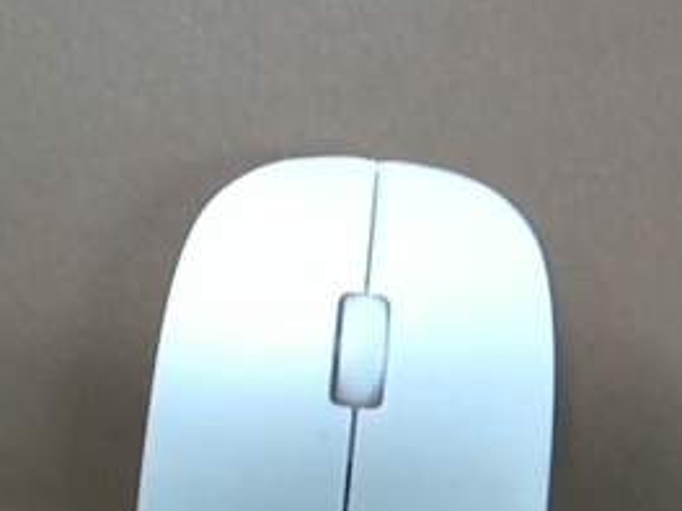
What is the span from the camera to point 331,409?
14.5 cm

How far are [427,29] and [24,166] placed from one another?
68 millimetres

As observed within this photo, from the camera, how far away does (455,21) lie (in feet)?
0.519

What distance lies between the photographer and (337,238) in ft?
0.487

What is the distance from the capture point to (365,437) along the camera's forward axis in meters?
0.144

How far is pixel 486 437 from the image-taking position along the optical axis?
14.4cm

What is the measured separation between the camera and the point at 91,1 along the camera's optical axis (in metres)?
0.159

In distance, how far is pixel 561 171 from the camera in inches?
6.29

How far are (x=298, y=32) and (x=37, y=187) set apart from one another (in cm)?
4.8

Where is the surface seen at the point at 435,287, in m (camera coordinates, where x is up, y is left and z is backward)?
(-0.005, -0.014, -0.147)

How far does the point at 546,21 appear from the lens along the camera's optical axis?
0.518 feet

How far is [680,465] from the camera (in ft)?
0.534

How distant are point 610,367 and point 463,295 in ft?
0.106

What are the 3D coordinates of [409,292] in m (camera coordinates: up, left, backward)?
(-0.005, -0.010, -0.147)

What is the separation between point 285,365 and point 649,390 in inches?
2.40

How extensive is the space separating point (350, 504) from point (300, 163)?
50 mm

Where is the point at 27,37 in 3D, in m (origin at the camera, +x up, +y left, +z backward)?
(0.035, 0.049, -0.160)
